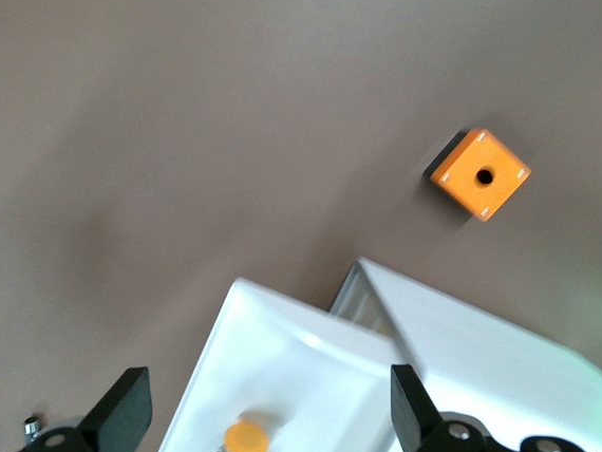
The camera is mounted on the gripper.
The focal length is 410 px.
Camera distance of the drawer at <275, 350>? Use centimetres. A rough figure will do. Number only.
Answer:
34
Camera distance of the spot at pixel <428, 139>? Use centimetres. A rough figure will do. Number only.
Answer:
51
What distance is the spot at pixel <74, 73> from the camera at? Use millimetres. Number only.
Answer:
483
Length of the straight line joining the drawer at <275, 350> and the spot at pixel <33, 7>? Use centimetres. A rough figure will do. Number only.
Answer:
47
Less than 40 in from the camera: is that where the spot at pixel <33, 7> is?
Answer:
Yep.
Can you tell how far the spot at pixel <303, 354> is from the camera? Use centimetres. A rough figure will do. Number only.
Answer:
34
